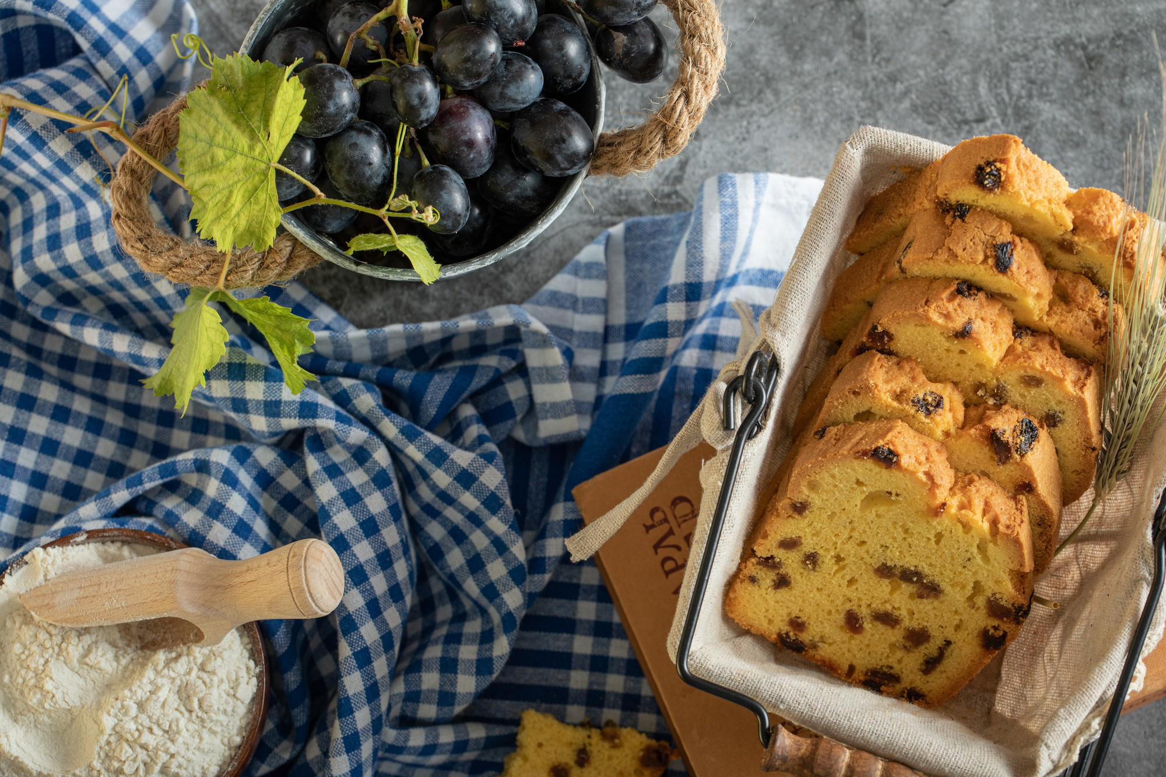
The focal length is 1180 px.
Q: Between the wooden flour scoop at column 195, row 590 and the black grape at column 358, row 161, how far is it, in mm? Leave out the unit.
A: 165
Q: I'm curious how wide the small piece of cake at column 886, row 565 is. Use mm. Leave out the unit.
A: 94
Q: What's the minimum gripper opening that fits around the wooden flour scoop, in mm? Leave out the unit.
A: 33
